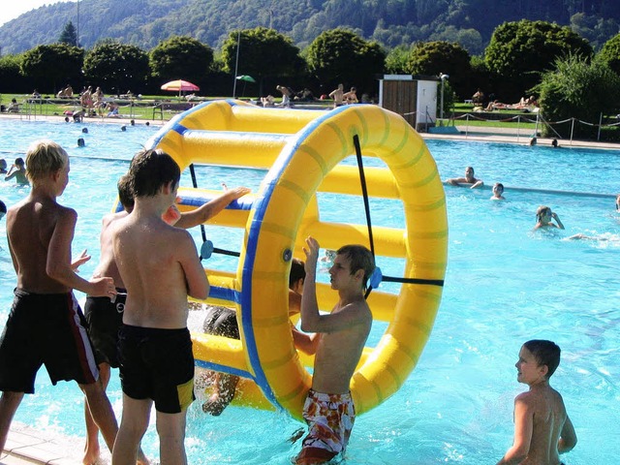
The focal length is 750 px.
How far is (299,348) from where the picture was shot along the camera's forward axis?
13.1 ft

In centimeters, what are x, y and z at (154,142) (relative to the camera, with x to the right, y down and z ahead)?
(-84, -48, 403)

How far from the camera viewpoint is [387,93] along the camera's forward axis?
2558 cm

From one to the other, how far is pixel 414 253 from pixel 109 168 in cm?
1282

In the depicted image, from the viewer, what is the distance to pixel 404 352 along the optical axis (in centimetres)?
432

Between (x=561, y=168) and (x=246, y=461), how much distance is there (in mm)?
14820

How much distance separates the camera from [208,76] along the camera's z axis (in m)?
54.1

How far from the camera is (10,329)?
125 inches

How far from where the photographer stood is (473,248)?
32.1ft

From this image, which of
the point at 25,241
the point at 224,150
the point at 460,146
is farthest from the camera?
the point at 460,146

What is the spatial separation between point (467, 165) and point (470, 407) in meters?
13.1

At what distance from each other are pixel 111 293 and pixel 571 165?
16.3 metres

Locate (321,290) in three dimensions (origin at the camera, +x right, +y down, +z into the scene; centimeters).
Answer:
(7, 36, 464)

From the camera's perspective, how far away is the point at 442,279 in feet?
14.9

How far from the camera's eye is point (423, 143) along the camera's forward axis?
4.29 metres

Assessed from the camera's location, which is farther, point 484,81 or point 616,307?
point 484,81

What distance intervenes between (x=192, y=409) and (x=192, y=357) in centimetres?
141

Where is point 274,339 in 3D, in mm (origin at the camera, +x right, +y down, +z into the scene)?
(-161, 488, 3398)

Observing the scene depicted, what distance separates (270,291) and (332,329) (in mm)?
377

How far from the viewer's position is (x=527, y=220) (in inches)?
454

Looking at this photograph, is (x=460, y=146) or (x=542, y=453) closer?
(x=542, y=453)

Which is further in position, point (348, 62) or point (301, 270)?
point (348, 62)

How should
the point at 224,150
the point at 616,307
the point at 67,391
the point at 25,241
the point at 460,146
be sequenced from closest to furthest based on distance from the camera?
1. the point at 25,241
2. the point at 224,150
3. the point at 67,391
4. the point at 616,307
5. the point at 460,146
